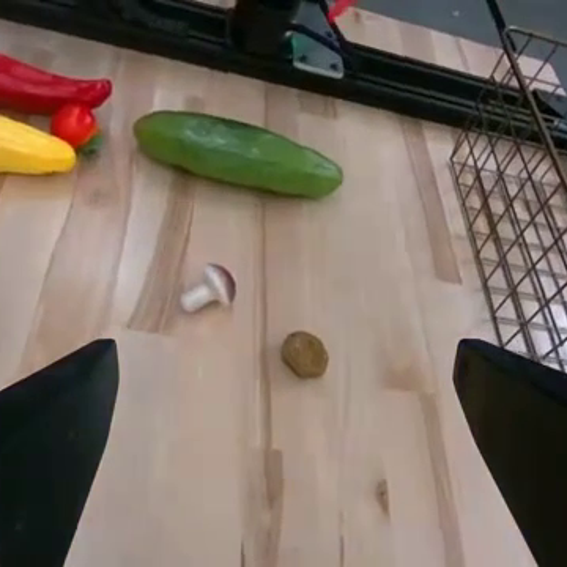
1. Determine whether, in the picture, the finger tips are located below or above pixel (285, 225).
The finger tips appear below pixel (285, 225) in the picture.
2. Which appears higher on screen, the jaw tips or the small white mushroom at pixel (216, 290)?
In the picture, the small white mushroom at pixel (216, 290) appears higher than the jaw tips.
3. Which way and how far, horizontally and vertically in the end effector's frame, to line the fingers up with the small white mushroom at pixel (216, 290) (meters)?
Go 0.034 meters left and 0.068 meters down.
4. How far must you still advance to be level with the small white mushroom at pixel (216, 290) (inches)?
About 8.4 inches along the axis.
